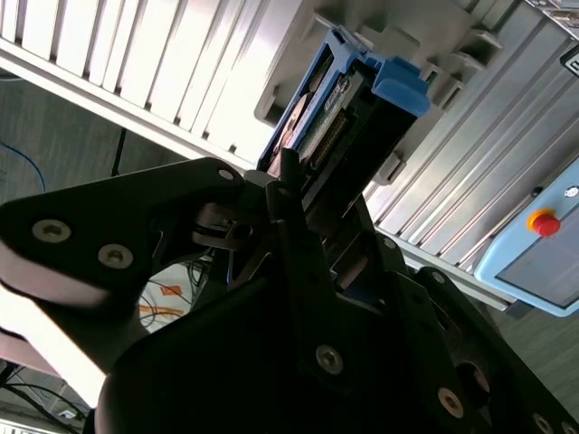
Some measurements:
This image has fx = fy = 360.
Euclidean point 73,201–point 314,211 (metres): 0.082
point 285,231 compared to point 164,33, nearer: point 285,231
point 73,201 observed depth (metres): 0.080
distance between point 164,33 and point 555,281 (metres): 0.652
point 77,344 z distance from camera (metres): 0.066
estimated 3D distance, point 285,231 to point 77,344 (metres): 0.054
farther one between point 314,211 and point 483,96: point 483,96
